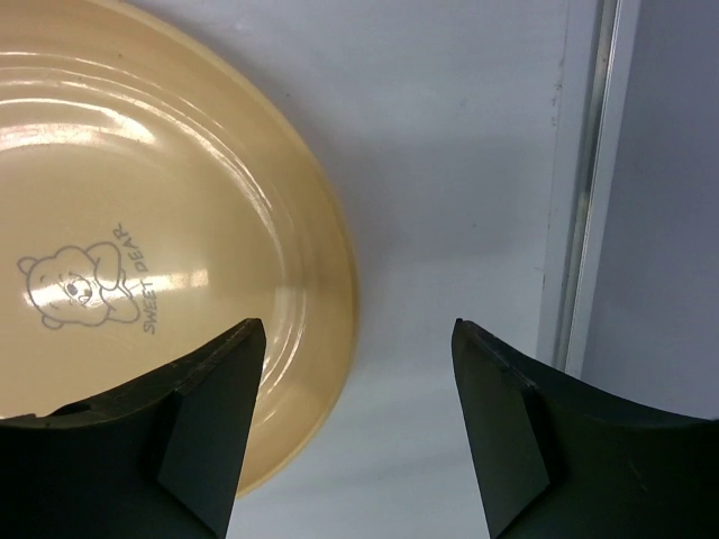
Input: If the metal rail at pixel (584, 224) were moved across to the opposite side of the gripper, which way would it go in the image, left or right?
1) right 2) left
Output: 2) left
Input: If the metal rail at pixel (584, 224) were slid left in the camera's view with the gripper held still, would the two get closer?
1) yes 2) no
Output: 1) yes
